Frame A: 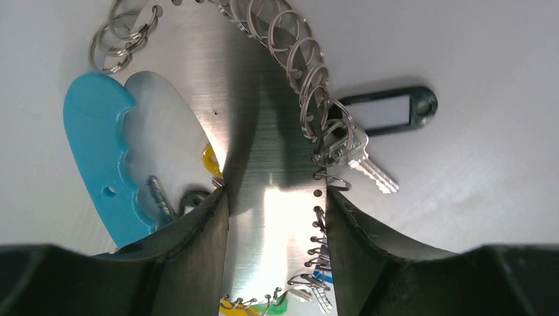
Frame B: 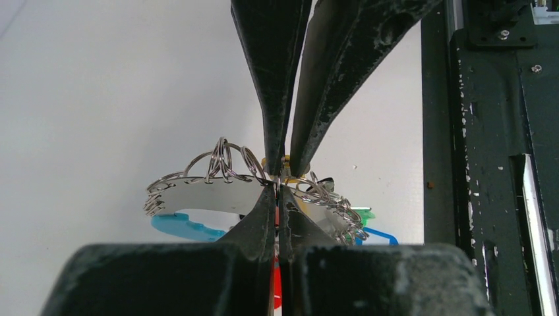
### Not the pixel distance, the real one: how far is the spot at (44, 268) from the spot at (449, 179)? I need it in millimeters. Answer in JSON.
{"result_mm": 459}

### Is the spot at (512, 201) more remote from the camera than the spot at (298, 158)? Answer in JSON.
{"result": true}

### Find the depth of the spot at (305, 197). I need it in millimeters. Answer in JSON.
{"result_mm": 158}

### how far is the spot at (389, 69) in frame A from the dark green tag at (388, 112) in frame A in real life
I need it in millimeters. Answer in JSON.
{"result_mm": 20}

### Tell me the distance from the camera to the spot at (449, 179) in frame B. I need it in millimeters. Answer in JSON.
{"result_mm": 294}

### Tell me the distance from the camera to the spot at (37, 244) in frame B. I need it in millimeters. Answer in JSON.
{"result_mm": 335}

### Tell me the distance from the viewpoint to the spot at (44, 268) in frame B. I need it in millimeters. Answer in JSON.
{"result_mm": 322}

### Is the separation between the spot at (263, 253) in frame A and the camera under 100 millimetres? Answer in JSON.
{"result": false}

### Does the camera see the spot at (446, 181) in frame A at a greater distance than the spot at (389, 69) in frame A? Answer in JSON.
{"result": true}

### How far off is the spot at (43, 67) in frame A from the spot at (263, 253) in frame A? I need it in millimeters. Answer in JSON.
{"result_mm": 142}

